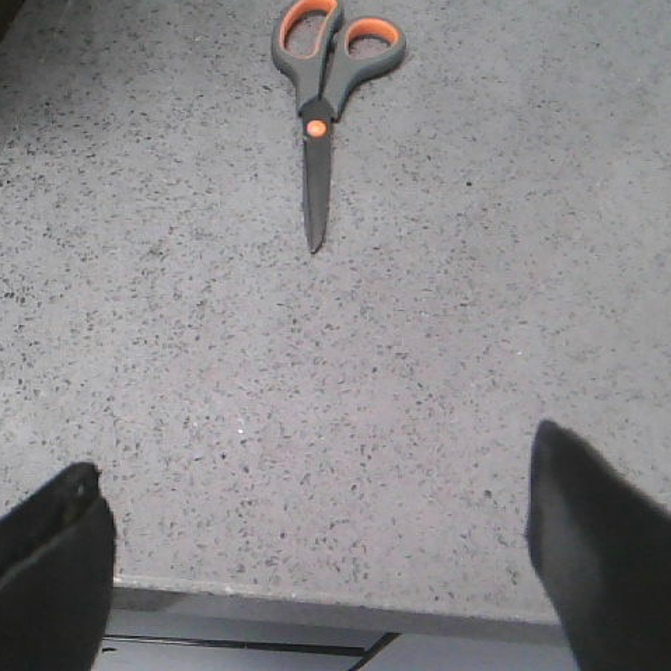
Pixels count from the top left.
What's the distance between the gripper's fingertips and the scissors at column 322, row 97? Roughly is fine. Tell me briefly.
0.31m, roughly.
